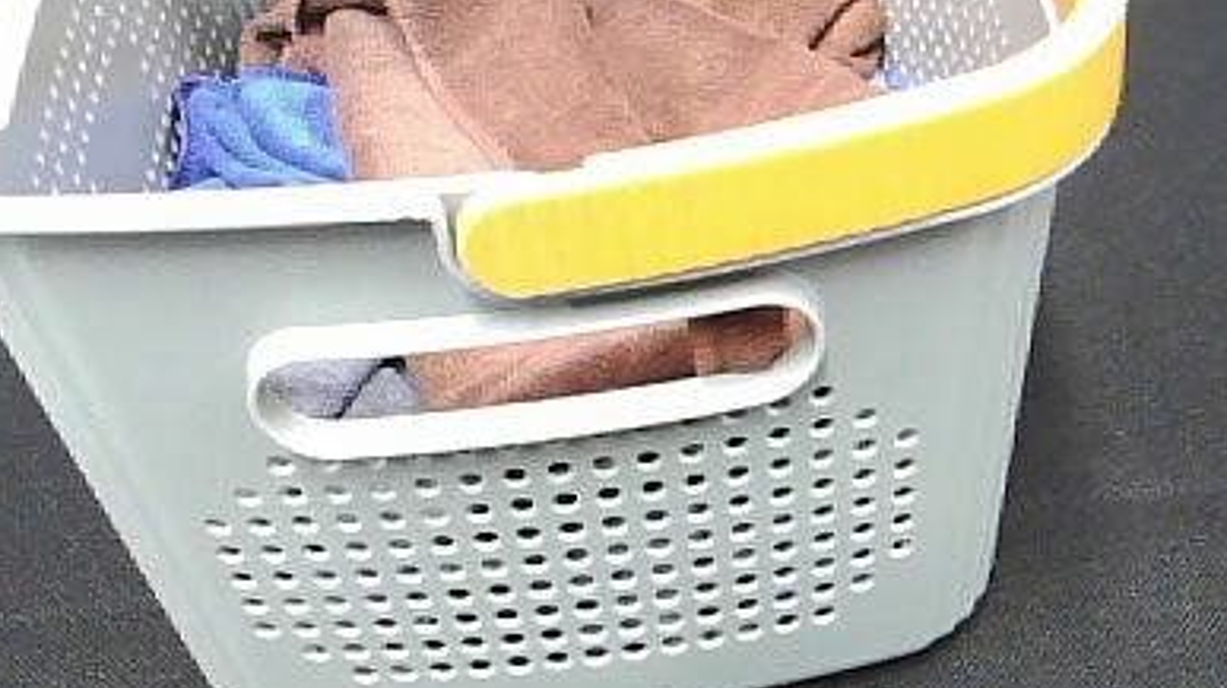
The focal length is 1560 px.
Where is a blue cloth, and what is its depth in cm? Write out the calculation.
Position in the image: (258, 125)
Edges: (183, 130), (335, 126)
Size in the image = sqrt((335 - 183)^2 + (130 - 126)^2) = 152 px
Real size ≈ 5.1 cm
Depth = focal length * real size / size in the image = 1560 * 5.1 / 152 = 52.3 cm
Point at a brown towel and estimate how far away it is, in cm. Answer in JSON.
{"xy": [489, 30], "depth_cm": 50.6}
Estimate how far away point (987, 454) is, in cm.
39.4
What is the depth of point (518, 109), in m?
0.490
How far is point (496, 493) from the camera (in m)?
0.359
